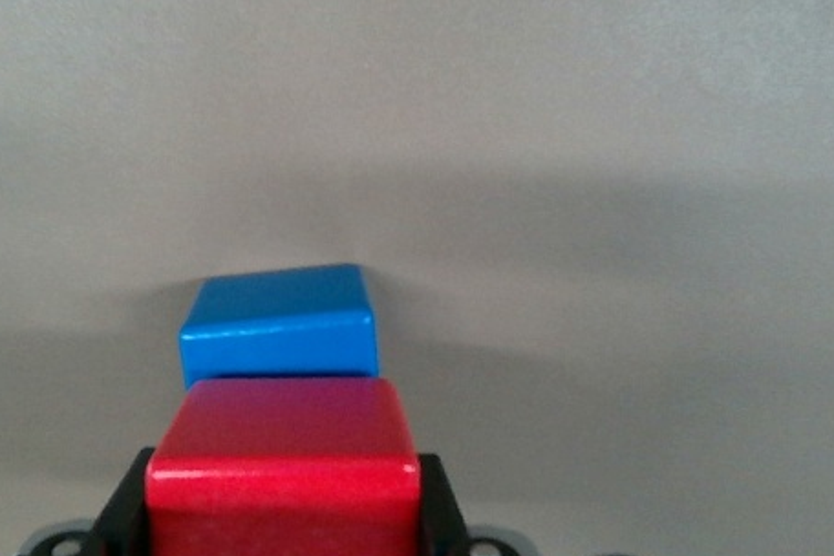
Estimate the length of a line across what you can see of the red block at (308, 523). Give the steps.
Actual size ≈ 4.8 cm
Endpoints: (152, 523), (417, 523)
Size in pixels = 417 − 152 = 265 px
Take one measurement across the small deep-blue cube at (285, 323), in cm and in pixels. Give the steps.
Actual size ≈ 4.7 cm
Endpoints: (182, 330), (374, 318)
Size in pixels = √((374 − 182)² + (330 − 318)²) = 192 px
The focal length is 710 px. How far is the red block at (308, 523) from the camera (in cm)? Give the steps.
Distance from the camera = focal length × actual size ÷ size in pixels = 710 × 4.8 ÷ 265 = 12.9 cm
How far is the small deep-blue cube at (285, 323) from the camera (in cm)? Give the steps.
Distance from the camera = focal length × actual size ÷ size in pixels = 710 × 4.7 ÷ 192 = 17.4 cm
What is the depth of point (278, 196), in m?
0.21
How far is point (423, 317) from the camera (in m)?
0.22
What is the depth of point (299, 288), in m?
0.20
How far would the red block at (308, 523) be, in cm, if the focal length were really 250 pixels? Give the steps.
Distance from the camera = focal length × actual size ÷ size in pixels = 250 × 4.8 ÷ 265 = 4.5 cm
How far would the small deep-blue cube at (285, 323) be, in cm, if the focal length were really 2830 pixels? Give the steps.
Distance from the camera = focal length × actual size ÷ size in pixels = 2830 × 4.7 ÷ 192 = 69.3 cm
